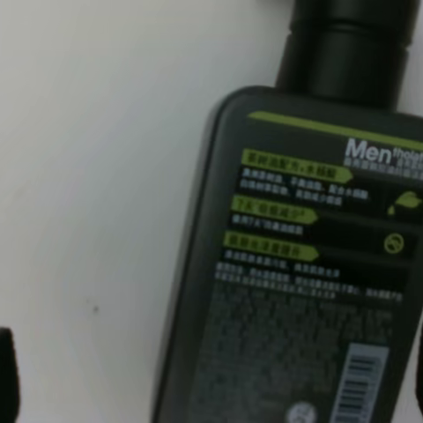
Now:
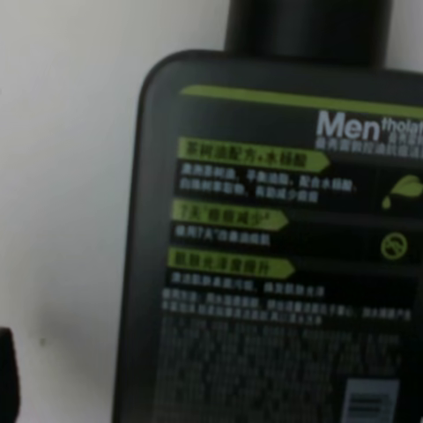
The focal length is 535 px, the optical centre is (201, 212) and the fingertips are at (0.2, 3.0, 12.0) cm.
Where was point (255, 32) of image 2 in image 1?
[304, 77]
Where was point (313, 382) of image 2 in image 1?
[324, 343]
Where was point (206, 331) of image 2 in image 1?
[247, 298]
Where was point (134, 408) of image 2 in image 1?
[183, 355]
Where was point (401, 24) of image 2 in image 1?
[410, 79]
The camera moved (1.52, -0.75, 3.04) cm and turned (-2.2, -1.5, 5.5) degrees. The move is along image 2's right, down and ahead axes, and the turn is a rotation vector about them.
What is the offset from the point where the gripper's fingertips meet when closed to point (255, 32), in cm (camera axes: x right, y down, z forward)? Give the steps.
Same point in image 1: (304, 77)
Lens distortion: small
With the camera's turn undone = (304, 77) rotated by (2.2, 1.5, -5.5) degrees = (305, 44)
Parallax in x = 305 - 255 = 50 px
Pixels from centre = 305 - 201 = 104 px
Depth = (focal length · move right - pixels from centre · move ahead) / parallax = (535 · 1.52 - 104 · 3.04) / 50 = (813.2 - 316.16) / 50 = 497.04 / 50 = 9.9 cm
Right of the camera = (x - centre x) · depth / focal length = (255 - 201) · 9.9 / 535 = 1.0 cm
Down from the camera = (y - centre y) · depth / focal length = (32 - 212) · 9.9 / 535 = -3.3 cm
From the fingertips = (right, down, depth) - fingertips = (1.0, -3.3, 9.9) - (0.2, 3.0, 12.0) = (0.8, -6.3, -2.1) cm
Between the fingers? no
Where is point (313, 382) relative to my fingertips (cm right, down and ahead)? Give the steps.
Same point in image 1: (324, 343)
Lens distortion: small
With the camera's turn undone = (324, 343) rotated by (2.2, 1.5, -5.5) degrees = (349, 309)
Parallax in y = 309 - 382 = -73 px
Pixels from centre = 309 - 212 = 97 px
Depth = (focal length · move down - pixels from centre · move ahead) / parallax = (535 · (-0.75) - 97 · 3.04) / (-73) = (-401.25 - 294.88) / (-73) = -696.13 / (-73) = 9.5 cm
Right of the camera = (x - centre x) · depth / focal length = (313 - 201) · 9.5 / 535 = 2.0 cm
Down from the camera = (y - centre y) · depth / focal length = (382 - 212) · 9.5 / 535 = 3.0 cm
From the fingertips = (right, down, depth) - fingertips = (2.0, 3.0, 9.5) - (0.2, 3.0, 12.0) = (1.8, 0.0, -2.5) cm
Between the fingers? yes
